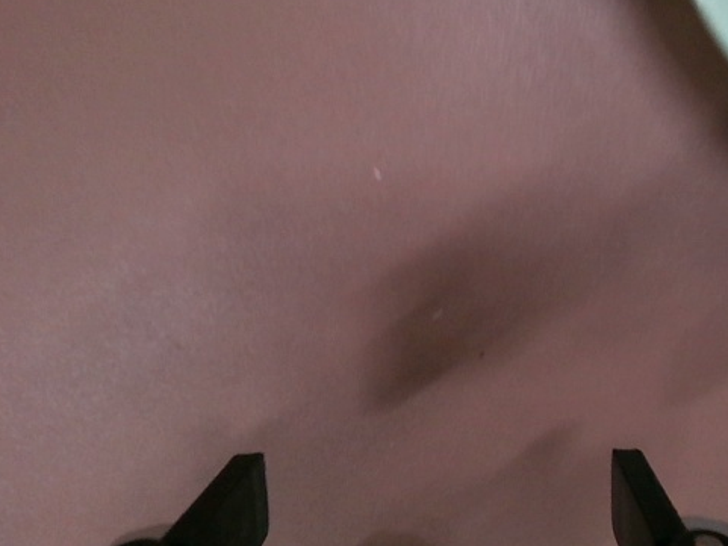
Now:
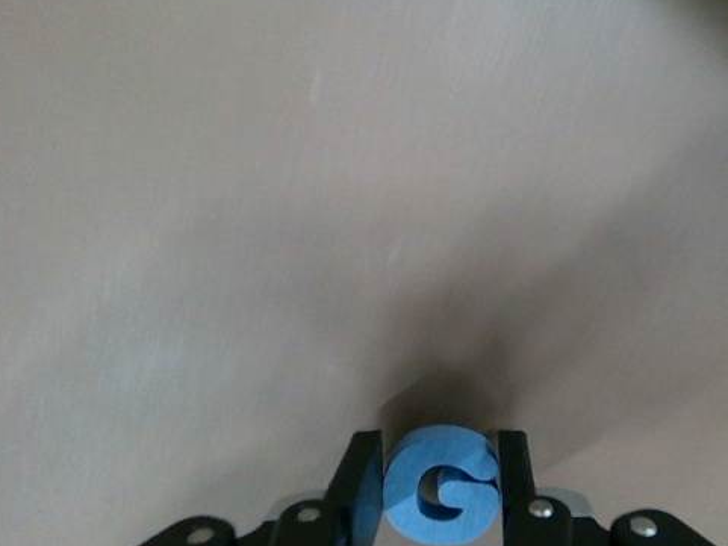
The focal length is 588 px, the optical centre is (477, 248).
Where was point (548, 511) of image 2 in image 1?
on the gripper
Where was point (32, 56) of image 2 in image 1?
[131, 137]
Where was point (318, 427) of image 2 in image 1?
[359, 462]
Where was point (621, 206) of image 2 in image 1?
[633, 290]
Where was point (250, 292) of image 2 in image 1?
[307, 346]
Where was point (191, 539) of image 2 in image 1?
on the gripper
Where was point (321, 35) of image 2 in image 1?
[382, 132]
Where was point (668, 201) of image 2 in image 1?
[673, 288]
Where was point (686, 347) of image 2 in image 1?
[681, 411]
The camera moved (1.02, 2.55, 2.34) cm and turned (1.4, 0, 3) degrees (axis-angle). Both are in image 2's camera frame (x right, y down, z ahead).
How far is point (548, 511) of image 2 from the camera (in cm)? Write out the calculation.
Same point in image 1: it moves with the camera, so can't triangulate
Depth by eye ≈ 11.5 cm
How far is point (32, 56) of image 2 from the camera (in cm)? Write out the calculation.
Same point in image 1: (131, 137)
Lens distortion: small
Corrected for the turn = (131, 137) rotated by (-1.4, 0, -3) degrees = (127, 170)
Parallax in y = 170 − 56 = 114 px
Pixels from centre = 170 − 248 = -78 px
Depth = (focal length × move down − pixels from centre × move ahead) ÷ parallax = (588 × 2.55 − (-78) × 2.34) ÷ 114 = (1499.4 − (-182.52)) ÷ 114 = 1681.92 ÷ 114 = 14.8 cm
